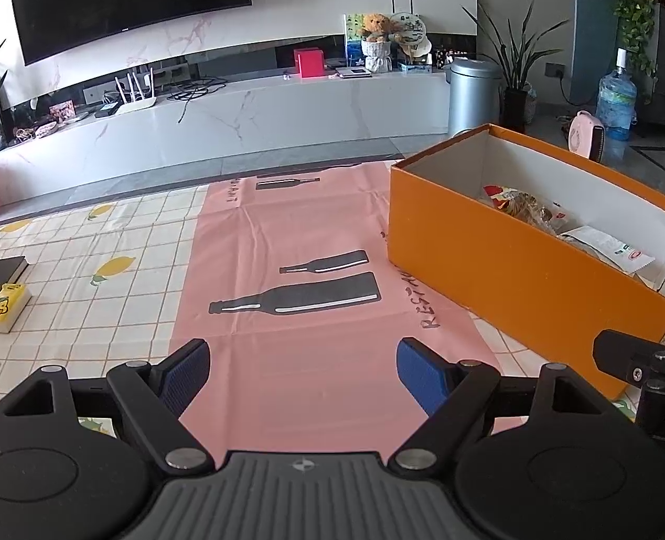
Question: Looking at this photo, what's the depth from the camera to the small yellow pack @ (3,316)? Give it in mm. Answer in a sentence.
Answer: From the lens, the small yellow pack @ (3,316) is about 353mm away.

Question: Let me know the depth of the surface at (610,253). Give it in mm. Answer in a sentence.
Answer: The camera is separated from the surface at (610,253) by 345mm.

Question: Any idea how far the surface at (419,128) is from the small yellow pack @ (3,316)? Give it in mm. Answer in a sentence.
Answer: The surface at (419,128) and the small yellow pack @ (3,316) are 1828mm apart.

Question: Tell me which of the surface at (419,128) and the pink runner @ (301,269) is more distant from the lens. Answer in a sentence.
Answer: Comparing the pink runner @ (301,269) and the surface at (419,128), the more distant object is the surface at (419,128).

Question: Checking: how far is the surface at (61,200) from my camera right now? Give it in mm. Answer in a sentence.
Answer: The surface at (61,200) lies at roughly 1542mm from the camera.

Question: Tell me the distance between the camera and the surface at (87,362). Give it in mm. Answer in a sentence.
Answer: From the viewpoint of this photo, the surface at (87,362) is 334mm away.

